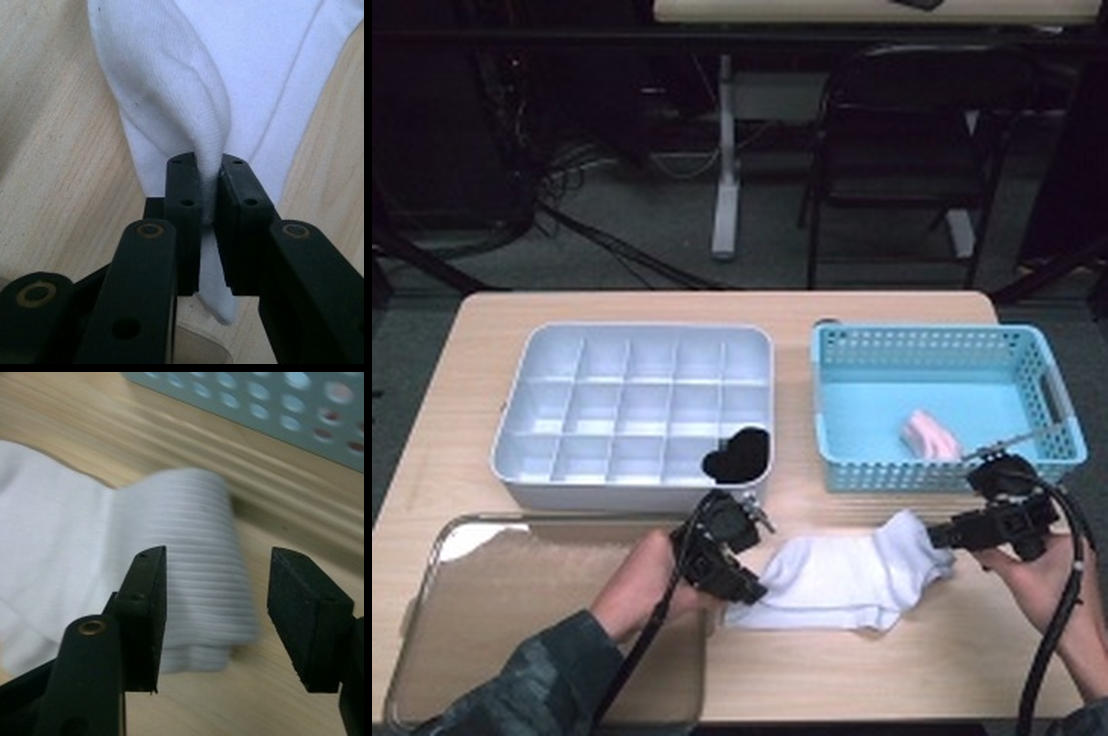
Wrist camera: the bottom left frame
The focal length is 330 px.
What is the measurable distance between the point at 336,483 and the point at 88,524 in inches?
5.12

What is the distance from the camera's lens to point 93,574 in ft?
0.59

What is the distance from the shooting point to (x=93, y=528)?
0.600ft

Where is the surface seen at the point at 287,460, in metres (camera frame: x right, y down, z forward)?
(0.053, -0.047, 0.164)

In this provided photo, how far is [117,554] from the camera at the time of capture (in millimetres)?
174

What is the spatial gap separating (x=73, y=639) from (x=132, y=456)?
0.455 feet

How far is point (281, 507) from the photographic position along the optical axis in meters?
0.16

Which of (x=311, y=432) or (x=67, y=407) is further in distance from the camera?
(x=67, y=407)

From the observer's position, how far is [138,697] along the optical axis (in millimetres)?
164

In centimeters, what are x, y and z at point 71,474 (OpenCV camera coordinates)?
(-6.3, -4.6, 19.0)

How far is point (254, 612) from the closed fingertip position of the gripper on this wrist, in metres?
0.05

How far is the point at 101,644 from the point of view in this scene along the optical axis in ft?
0.21

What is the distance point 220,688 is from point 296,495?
0.328 feet

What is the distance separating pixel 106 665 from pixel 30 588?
146 mm

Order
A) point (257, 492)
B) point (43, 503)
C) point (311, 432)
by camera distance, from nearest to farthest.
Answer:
point (311, 432), point (257, 492), point (43, 503)

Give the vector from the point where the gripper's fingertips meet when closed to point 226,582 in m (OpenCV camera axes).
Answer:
(0.008, 0.006, 0.035)

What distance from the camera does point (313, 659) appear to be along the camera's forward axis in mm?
74

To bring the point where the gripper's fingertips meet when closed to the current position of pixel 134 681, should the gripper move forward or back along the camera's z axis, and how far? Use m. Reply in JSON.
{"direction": "back", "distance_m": 0.036}

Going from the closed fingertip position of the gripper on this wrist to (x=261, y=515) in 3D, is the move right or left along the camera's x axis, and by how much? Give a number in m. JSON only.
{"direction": "right", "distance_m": 0.028}

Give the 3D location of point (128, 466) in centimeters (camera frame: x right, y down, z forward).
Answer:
(-3.0, -4.8, 18.4)

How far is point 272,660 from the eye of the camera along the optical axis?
152 mm

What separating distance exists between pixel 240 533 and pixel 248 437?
51 millimetres

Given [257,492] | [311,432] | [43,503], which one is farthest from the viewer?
[43,503]

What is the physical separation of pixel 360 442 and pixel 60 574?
6.26 inches

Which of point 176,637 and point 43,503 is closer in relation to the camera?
point 176,637

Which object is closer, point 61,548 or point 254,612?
point 254,612

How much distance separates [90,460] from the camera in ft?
0.62
